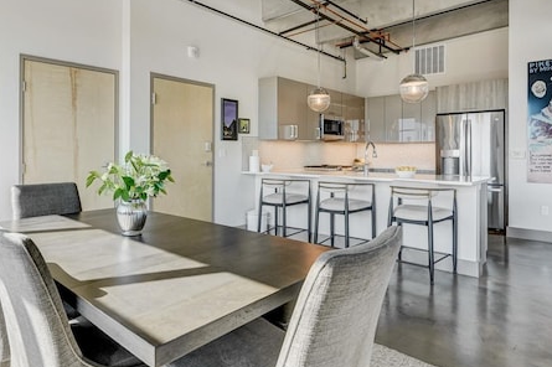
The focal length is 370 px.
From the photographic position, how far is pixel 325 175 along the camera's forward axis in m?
4.77

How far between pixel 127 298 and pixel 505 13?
23.6ft

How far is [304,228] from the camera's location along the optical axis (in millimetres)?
5178

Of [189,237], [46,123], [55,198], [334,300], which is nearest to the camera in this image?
[334,300]

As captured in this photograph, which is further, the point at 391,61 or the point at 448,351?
the point at 391,61

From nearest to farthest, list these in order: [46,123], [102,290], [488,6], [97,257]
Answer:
[102,290]
[97,257]
[46,123]
[488,6]

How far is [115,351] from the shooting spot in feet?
4.39

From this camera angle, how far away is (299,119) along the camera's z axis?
608 centimetres

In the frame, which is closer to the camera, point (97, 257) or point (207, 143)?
point (97, 257)

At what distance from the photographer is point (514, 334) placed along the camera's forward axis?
2.79 m

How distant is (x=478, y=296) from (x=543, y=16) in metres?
4.06

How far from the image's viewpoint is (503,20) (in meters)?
6.43

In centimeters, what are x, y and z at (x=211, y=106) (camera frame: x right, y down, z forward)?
(-91, -108, 503)

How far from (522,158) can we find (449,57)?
2622mm

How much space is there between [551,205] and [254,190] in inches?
154

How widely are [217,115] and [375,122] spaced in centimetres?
397

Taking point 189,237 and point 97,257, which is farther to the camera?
point 189,237

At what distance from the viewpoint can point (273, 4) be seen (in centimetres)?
551

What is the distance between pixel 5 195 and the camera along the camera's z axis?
10.5 ft

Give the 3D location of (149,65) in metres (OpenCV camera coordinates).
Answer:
(-1.53, -1.43, 4.22)

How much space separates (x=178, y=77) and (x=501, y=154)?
4.86 metres

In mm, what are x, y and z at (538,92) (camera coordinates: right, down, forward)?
(3431, -1232, 5296)

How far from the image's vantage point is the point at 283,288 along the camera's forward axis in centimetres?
128
